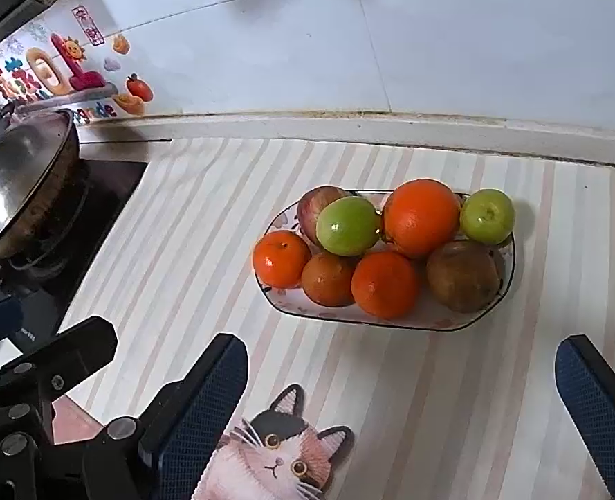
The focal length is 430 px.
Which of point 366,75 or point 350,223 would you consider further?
point 366,75

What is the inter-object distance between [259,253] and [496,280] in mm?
235

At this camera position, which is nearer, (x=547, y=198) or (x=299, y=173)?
(x=547, y=198)

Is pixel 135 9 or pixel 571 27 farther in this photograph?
pixel 135 9

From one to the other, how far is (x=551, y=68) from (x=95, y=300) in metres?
0.670

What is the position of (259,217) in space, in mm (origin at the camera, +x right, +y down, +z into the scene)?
(-63, -41, 555)

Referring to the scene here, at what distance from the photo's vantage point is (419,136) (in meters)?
0.506

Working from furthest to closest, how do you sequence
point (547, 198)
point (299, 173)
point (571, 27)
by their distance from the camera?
point (299, 173)
point (547, 198)
point (571, 27)

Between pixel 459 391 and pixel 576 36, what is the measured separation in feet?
1.159

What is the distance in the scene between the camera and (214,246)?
557 millimetres

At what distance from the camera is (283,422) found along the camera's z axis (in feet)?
1.309

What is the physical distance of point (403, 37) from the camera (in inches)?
15.87

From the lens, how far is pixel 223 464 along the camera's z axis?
0.396 metres

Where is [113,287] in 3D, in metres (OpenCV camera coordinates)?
(-0.292, 0.058, 0.592)

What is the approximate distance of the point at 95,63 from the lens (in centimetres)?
64.8

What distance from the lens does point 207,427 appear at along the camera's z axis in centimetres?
9.5

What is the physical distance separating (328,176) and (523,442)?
38.7 centimetres

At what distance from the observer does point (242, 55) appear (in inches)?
20.33

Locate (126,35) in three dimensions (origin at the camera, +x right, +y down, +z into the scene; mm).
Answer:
(-294, -313, 558)

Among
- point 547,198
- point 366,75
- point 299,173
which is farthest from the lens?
point 299,173

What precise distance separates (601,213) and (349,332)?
0.299 metres

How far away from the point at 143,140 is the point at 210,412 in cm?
78.2

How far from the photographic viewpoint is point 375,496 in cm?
33.0
